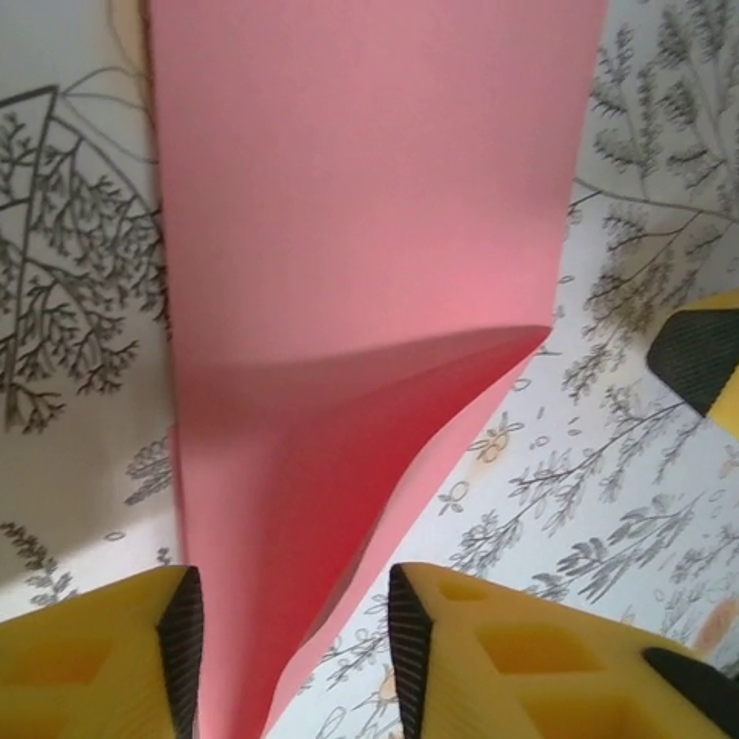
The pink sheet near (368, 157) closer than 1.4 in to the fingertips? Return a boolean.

false

